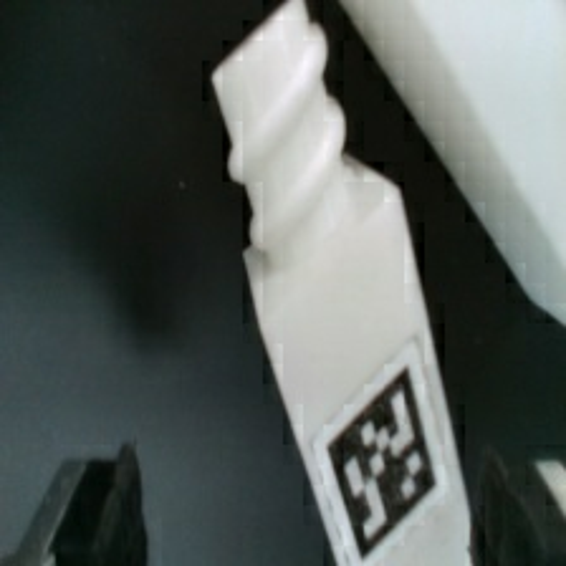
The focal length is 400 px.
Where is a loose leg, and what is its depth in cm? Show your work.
Location: (324, 279)
Edge pixels: (257, 309), (417, 274)
Span in pixels = sqrt((417 - 257)^2 + (309 - 274)^2) = 164 px
Actual span ≈ 3.4 cm
Depth = focal length * actual span / span in pixels = 400 * 3.4 / 164 = 8.3 cm
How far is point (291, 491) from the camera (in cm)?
11.8
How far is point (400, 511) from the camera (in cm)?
9.3
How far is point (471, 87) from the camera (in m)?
0.081
